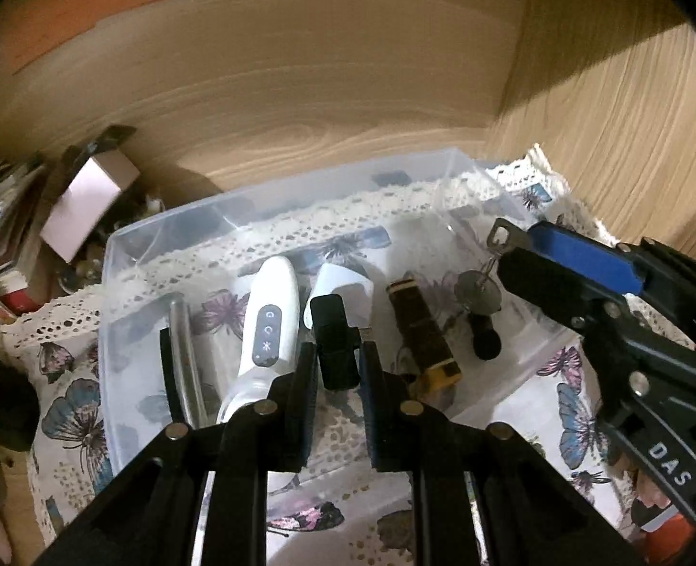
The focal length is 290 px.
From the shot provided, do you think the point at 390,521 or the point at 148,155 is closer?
the point at 390,521

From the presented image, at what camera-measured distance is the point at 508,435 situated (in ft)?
0.212

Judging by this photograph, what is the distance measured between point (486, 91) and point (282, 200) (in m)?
0.304

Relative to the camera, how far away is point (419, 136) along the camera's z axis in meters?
0.308

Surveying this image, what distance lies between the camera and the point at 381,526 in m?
0.119

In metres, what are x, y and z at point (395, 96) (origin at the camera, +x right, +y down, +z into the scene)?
(0.049, -0.189, 0.254)

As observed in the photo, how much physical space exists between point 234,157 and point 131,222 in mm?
110

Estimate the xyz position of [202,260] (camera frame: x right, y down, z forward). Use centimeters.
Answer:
(-10.4, -1.6, 19.3)

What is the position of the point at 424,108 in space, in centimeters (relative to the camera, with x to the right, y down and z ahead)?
(8.6, -19.3, 27.8)

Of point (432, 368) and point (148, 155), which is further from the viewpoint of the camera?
point (148, 155)

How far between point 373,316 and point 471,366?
76 millimetres

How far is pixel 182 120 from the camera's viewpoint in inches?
7.18

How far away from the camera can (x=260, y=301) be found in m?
0.174

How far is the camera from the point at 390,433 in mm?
73

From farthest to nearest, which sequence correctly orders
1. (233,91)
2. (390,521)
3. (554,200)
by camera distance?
(554,200) → (233,91) → (390,521)

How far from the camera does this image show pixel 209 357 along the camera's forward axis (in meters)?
0.168

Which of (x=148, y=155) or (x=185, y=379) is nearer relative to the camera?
(x=185, y=379)

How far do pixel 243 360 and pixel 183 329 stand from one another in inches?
2.13

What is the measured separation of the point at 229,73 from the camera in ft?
0.564

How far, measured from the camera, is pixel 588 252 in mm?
92

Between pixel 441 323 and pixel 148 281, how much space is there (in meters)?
0.205

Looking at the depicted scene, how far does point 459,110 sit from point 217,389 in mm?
375

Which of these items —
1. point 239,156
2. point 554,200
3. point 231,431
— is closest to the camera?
point 231,431
